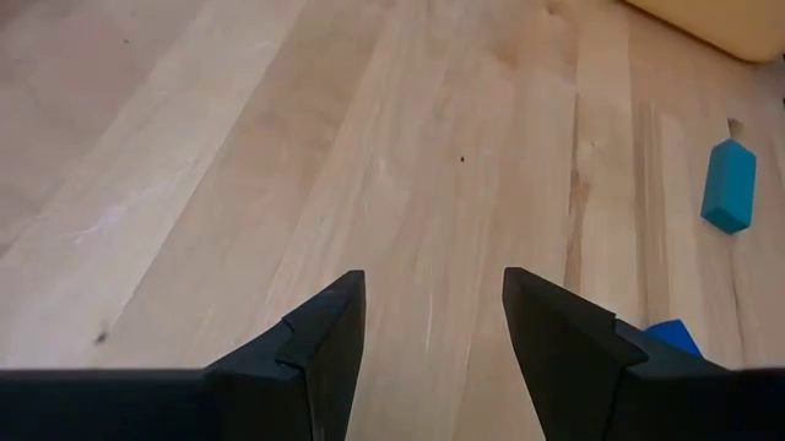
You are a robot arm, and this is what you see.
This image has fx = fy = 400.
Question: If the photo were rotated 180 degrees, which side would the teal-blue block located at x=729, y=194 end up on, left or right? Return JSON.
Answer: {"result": "left"}

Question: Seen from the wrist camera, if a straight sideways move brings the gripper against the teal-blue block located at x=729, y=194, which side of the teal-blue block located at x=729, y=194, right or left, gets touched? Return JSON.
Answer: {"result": "left"}

